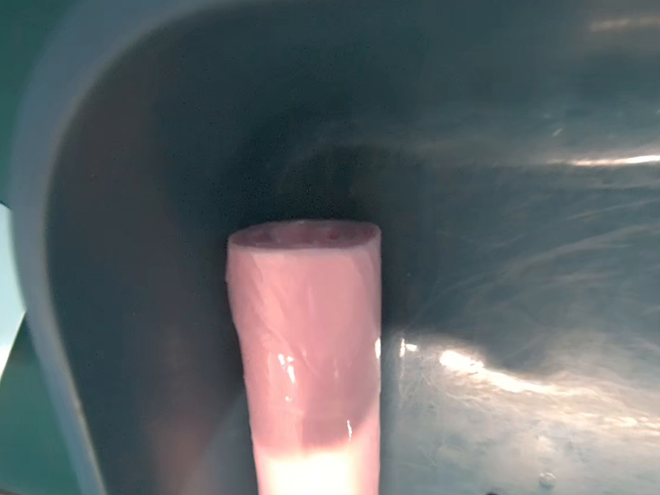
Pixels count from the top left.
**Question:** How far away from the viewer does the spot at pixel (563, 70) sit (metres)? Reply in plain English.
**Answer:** I'd estimate 0.096 meters.

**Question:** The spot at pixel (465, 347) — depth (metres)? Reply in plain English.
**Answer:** Close to 0.122 meters.

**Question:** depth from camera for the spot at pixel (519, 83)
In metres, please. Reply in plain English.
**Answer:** Approximately 0.100 meters.

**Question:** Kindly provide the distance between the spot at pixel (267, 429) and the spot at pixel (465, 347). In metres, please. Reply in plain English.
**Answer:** About 0.066 meters.

